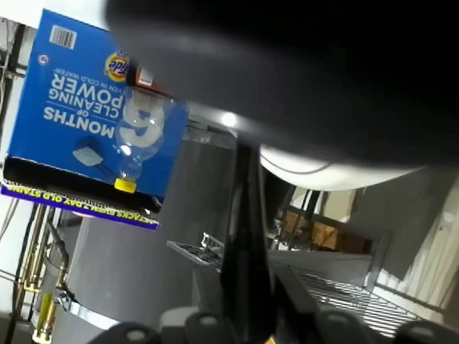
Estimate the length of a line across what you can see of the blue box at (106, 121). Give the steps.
Real span ≈ 28.8 cm
Opposite edges: (20, 100), (180, 140)
Span in the image = √((180 - 20)² + (140 - 100)²) = 165 px
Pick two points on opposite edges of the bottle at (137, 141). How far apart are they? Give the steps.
Real span ≈ 8.1 cm
Opposite edges: (115, 135), (158, 148)
Span in the image = √((158 - 115)² + (148 - 135)²) = 45 px
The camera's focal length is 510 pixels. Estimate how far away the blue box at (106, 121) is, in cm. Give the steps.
Depth = focal length × real span / span in the image = 510 × 28.8 / 165 = 89.0 cm
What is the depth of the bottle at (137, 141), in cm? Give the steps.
Depth = focal length × real span / span in the image = 510 × 8.1 / 45 = 91.8 cm
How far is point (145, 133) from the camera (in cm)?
91.8
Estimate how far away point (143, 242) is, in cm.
136.2
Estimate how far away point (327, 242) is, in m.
1.17
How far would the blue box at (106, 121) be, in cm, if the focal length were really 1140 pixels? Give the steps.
Depth = focal length × real span / span in the image = 1140 × 28.8 / 165 = 199.0 cm
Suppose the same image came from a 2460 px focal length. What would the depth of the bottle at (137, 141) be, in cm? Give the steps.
Depth = focal length × real span / span in the image = 2460 × 8.1 / 45 = 442.8 cm
